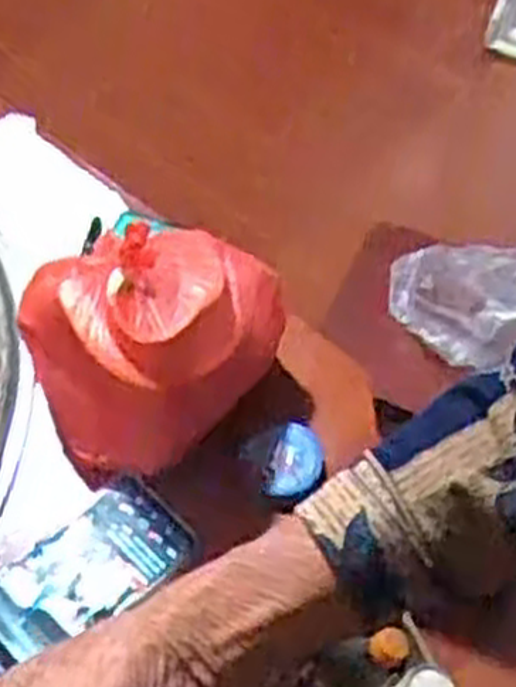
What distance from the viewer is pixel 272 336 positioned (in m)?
0.765

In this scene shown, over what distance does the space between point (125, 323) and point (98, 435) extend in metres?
0.121

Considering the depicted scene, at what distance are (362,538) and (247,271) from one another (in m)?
0.355

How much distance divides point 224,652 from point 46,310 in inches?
14.36

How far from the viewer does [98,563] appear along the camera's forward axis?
28.41 inches

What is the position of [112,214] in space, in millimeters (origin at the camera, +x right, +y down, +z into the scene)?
(-117, -103, 914)

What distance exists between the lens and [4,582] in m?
0.714

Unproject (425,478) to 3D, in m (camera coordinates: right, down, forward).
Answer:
(0.062, 0.050, 0.416)

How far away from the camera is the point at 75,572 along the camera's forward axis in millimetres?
718

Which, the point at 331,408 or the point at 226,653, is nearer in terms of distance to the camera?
the point at 226,653

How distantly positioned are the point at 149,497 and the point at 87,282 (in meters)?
0.155

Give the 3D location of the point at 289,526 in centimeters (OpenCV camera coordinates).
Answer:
(1.2, 6.8, 41.6)

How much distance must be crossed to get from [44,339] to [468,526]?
38.5 cm

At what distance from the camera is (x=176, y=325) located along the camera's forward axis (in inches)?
26.24

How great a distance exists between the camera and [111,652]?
378 millimetres

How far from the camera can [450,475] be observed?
415 mm

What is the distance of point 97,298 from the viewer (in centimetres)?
68.1

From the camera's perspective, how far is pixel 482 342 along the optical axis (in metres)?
1.153

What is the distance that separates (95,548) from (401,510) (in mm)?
362
